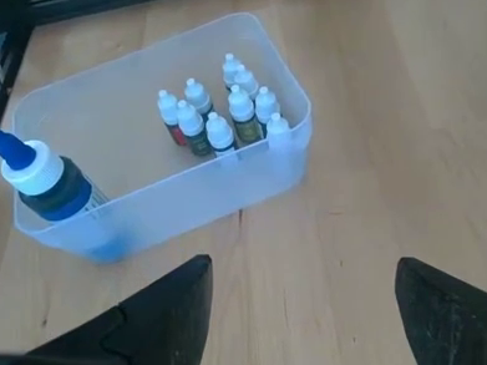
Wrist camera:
If a visual-servo error is the white-capped dropper bottle at 267,106's pixel position minus the small bottle at 167,101's, does the x part of that error point left or right?
A. left
B. right
B.
If you covered the half of the photo that doesn't show the small bottle at 167,101, which half would stay visible, right or left?
A. left
B. right
A.
Scanning the image column by column from right to left, which do you reach first, the white-capped dropper bottle at 267,106 or the white cap at 189,120?
A. the white-capped dropper bottle
B. the white cap
A.
